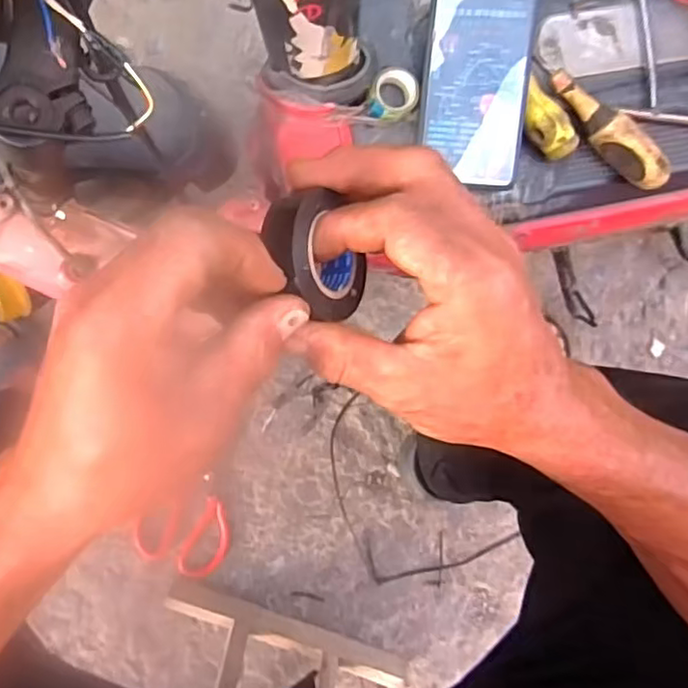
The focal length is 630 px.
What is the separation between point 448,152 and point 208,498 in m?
0.525

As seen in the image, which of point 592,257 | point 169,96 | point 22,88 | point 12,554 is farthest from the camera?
point 592,257

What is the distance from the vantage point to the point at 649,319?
0.931 metres

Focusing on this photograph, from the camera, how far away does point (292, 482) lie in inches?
32.88

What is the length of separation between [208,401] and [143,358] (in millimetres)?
31

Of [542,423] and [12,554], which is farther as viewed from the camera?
[542,423]

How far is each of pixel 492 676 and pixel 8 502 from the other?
352mm

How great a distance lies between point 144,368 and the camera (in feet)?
0.680

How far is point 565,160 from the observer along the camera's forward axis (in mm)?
514

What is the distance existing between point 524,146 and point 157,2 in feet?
1.929

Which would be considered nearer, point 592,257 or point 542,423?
point 542,423

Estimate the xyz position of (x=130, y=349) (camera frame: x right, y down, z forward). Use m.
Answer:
(-0.071, 0.002, 0.205)

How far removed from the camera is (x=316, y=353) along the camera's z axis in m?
0.260

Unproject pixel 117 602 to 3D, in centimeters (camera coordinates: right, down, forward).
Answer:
(-29.0, 32.5, 80.3)

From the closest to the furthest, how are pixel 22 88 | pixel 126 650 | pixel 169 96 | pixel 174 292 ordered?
pixel 174 292
pixel 22 88
pixel 169 96
pixel 126 650

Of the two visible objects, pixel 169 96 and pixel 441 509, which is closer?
pixel 169 96

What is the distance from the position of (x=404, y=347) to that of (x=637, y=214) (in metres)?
0.378

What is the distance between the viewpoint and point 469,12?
471 millimetres

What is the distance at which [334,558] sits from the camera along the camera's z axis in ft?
2.747

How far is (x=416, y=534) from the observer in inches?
33.89

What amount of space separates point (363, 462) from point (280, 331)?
24.78 inches

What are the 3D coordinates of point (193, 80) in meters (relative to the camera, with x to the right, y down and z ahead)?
(-0.208, -0.362, 0.829)

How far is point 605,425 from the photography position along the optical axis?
0.283m
